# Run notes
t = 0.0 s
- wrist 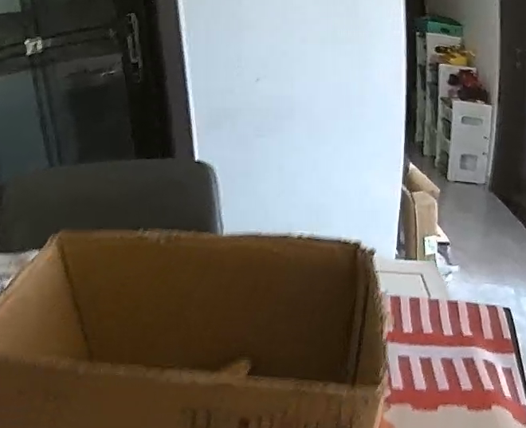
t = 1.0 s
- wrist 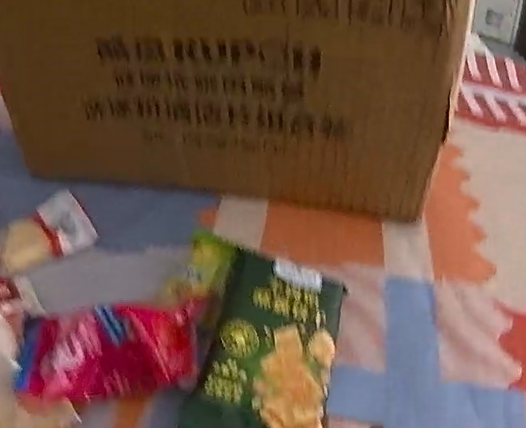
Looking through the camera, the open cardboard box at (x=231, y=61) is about 0.2 m away.
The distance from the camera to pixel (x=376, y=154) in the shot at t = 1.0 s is 0.2 m.
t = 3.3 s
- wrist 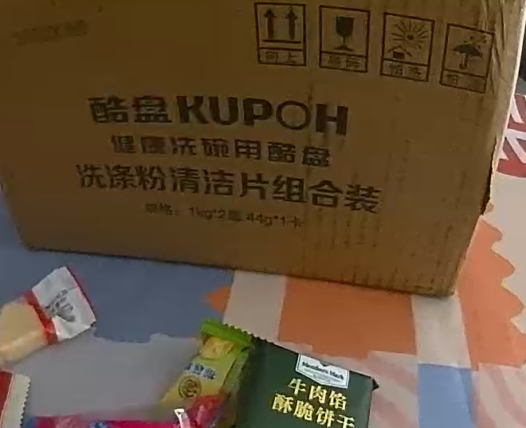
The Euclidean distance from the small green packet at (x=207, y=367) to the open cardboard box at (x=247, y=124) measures 0.1 m.
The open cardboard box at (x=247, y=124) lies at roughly 0.2 m from the camera.
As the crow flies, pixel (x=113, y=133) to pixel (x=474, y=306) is 0.2 m.
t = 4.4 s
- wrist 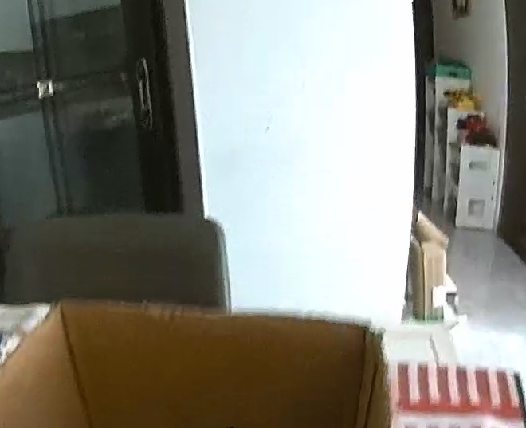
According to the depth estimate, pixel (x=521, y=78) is 2.9 m from the camera.
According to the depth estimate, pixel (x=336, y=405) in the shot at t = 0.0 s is 0.2 m from the camera.
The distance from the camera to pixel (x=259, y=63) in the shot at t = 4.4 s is 1.3 m.
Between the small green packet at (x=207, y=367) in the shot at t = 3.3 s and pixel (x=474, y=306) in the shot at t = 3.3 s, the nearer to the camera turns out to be the small green packet at (x=207, y=367) in the shot at t = 3.3 s.
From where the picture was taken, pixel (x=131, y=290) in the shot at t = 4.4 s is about 0.7 m away.
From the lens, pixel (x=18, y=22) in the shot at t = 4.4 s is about 1.4 m away.
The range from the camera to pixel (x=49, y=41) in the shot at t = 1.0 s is 0.2 m.
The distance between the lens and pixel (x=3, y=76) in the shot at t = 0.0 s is 1.4 m.
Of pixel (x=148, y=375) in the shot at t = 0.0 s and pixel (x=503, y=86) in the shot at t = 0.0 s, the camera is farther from pixel (x=503, y=86) in the shot at t = 0.0 s.
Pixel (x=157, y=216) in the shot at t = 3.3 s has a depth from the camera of 0.2 m.
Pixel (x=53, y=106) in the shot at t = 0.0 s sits 1.5 m from the camera.
